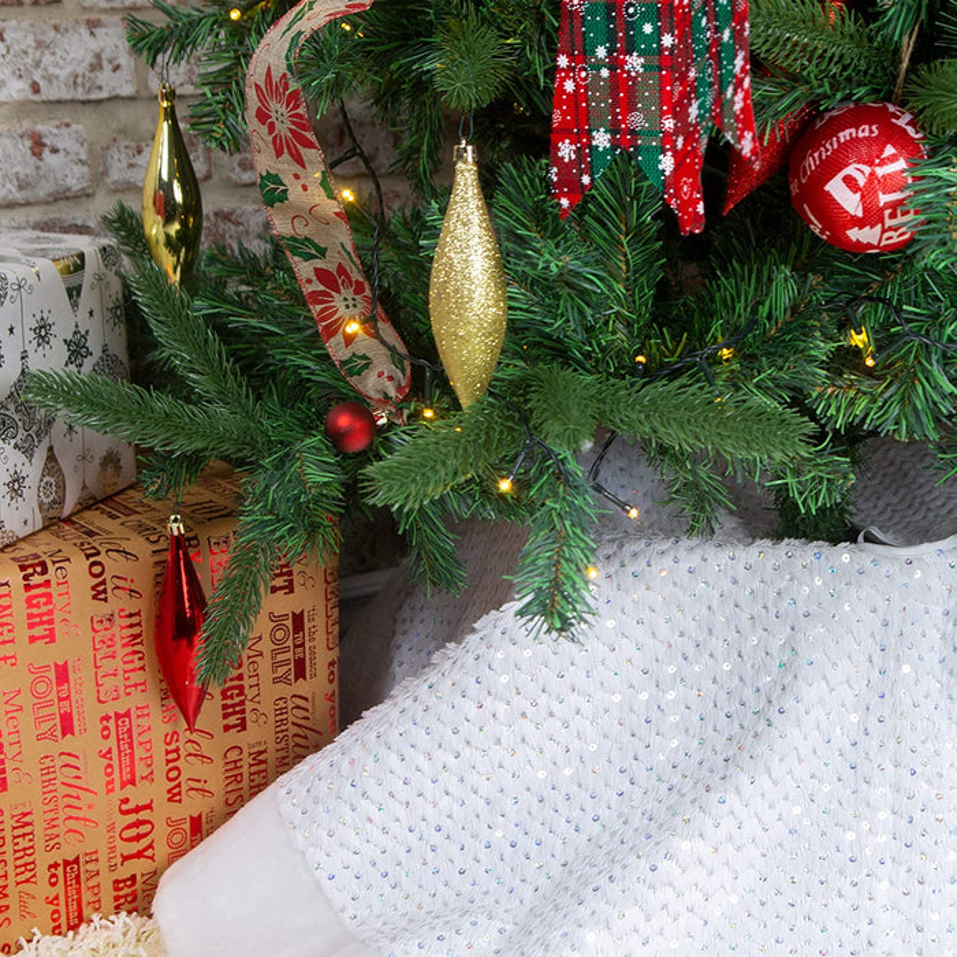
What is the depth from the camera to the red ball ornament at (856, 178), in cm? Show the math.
Edges: (857, 103), (857, 252)
Real size across the view ~ 8.0 cm
Size in the image = 252 - 103 = 149 px
Focal length ~ 1020 px
Distance = focal length * real size / size in the image = 1020 * 8.0 / 149 = 54.8 cm
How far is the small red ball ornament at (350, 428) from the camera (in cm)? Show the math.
Edges: (350, 402), (350, 454)
Real size across the view ~ 3.3 cm
Size in the image = 454 - 402 = 52 px
Distance = focal length * real size / size in the image = 1020 * 3.3 / 52 = 64.7 cm
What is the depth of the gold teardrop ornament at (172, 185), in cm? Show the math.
Edges: (172, 88), (172, 284)
Real size across the view ~ 14.5 cm
Size in the image = 284 - 88 = 196 px
Distance = focal length * real size / size in the image = 1020 * 14.5 / 196 = 75.5 cm
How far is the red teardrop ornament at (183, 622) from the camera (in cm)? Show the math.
Edges: (181, 519), (179, 710)
Real size across the view ~ 12.9 cm
Size in the image = sqrt((181 - 179)**2 + (710 - 519)**2) = 191 px
Distance = focal length * real size / size in the image = 1020 * 12.9 / 191 = 68.9 cm
